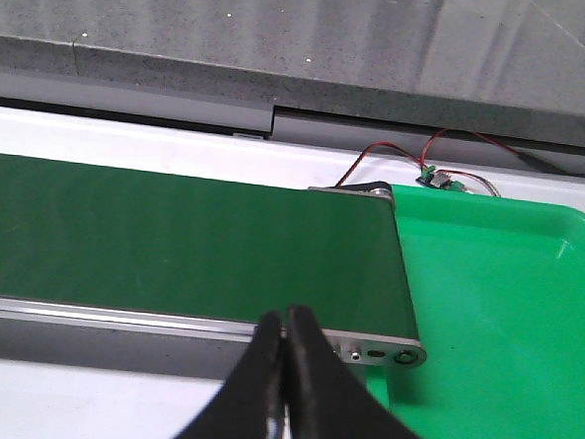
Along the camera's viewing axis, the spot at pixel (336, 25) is 25.9 inches out.
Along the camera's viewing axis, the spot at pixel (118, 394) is 13.4 inches out.
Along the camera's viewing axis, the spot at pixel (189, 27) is 23.2 inches out.
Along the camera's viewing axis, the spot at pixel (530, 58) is 25.2 inches out.
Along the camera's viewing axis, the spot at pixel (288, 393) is 3.7 inches out.
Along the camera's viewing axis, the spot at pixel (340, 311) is 12.9 inches out.
